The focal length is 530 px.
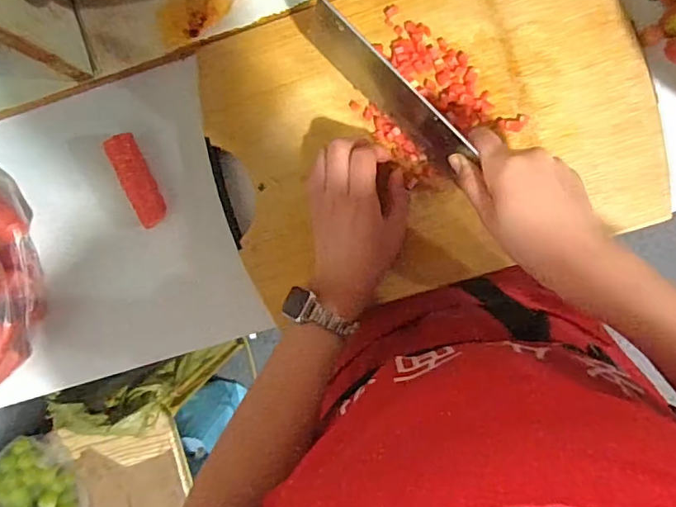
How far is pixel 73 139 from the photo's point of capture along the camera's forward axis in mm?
509

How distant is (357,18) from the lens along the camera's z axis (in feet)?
1.521

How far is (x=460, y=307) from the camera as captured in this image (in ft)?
1.667

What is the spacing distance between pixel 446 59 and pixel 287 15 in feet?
0.498

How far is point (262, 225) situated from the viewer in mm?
487

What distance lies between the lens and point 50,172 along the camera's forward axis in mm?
517

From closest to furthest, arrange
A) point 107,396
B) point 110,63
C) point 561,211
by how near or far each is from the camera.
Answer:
point 561,211 → point 110,63 → point 107,396

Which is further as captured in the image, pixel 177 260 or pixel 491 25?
pixel 177 260

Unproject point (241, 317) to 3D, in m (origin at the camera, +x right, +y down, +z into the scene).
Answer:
(-0.097, 0.063, 0.531)

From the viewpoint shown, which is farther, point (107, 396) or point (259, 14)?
point (107, 396)

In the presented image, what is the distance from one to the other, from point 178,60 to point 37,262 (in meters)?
0.244

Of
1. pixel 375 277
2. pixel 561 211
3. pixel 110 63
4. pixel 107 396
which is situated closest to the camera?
pixel 561 211

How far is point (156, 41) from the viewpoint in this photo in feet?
1.596

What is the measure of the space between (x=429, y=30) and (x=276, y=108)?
155 mm

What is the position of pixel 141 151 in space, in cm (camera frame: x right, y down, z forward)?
(-19.3, -10.0, 50.9)

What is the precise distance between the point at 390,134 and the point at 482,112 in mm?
83

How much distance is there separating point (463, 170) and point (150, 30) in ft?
1.062

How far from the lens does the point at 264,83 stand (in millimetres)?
475

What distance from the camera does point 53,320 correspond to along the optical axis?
1.693 feet

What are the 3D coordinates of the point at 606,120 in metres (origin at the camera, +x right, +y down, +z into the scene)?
(0.234, -0.116, 0.454)

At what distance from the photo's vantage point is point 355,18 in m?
0.464

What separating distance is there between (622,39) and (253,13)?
331mm

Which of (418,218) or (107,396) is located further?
(107,396)
